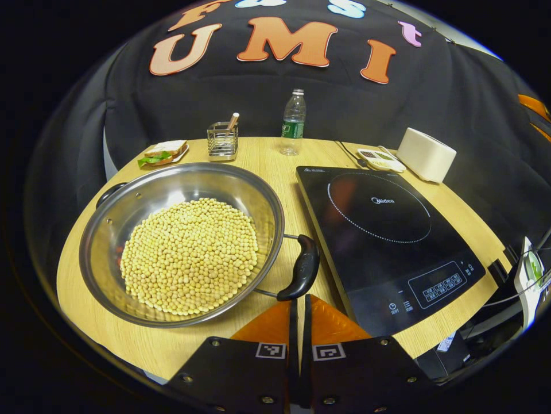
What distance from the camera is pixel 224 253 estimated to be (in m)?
0.227

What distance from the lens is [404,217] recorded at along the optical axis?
9.84 inches

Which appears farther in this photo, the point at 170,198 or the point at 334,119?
the point at 334,119

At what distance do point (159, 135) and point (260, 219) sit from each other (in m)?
0.820

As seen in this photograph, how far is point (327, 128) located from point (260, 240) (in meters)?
0.717

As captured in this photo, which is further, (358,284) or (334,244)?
(334,244)

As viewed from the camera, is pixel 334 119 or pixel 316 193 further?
pixel 334 119

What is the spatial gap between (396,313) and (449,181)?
802 mm

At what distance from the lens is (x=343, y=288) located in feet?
0.516

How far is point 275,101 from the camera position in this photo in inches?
25.31

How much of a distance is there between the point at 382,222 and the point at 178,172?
0.358 meters

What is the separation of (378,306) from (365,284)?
3.2 cm

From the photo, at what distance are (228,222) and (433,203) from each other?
528mm

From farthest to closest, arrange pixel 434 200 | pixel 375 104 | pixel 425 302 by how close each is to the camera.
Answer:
1. pixel 375 104
2. pixel 434 200
3. pixel 425 302

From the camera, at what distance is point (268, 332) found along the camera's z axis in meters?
0.082

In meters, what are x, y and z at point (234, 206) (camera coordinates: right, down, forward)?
(-0.068, -0.001, 0.300)

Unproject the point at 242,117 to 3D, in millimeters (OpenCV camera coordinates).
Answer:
(-151, -428, 689)

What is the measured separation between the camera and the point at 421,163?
463mm

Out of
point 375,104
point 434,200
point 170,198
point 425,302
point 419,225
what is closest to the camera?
point 425,302

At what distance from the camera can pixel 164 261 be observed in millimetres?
207

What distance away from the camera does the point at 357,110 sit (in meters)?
0.660

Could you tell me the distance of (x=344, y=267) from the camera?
17.8 cm

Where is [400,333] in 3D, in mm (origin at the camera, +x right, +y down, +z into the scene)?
(153, 186, 138)
